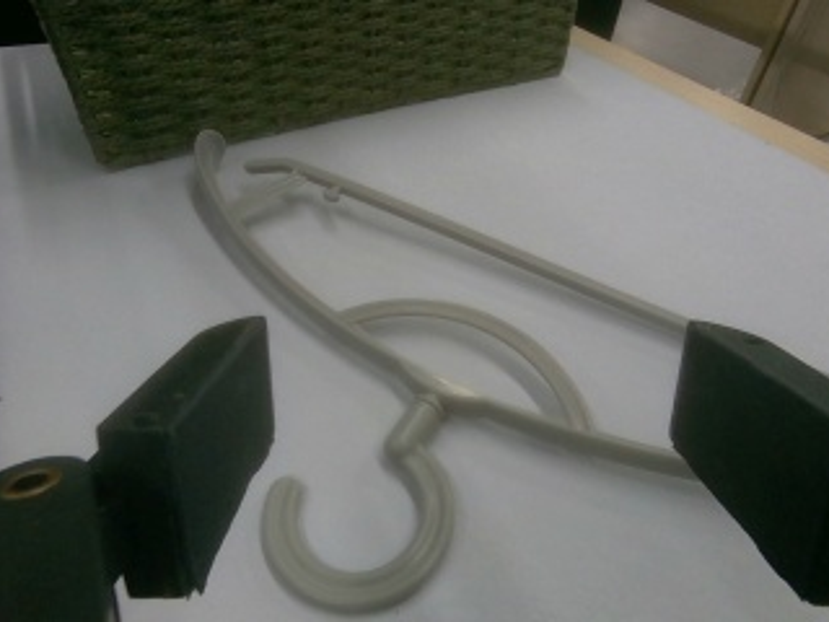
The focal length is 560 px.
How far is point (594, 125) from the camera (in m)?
0.42
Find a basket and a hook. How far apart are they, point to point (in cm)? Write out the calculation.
Basket: at (249, 68), depth: about 35.4 cm
Hook: at (343, 589), depth: about 17.4 cm
Offset in the image plane: about 25.5 cm
Depth offset = 35.4 - 17.4 = 18.0 cm
Straight-line distance = sqrt(offset in the image plane^2 + depth offset^2) = sqrt(25.5^2 + 18.0^2) = 31.2 cm
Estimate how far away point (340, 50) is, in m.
0.38
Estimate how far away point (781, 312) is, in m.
0.28
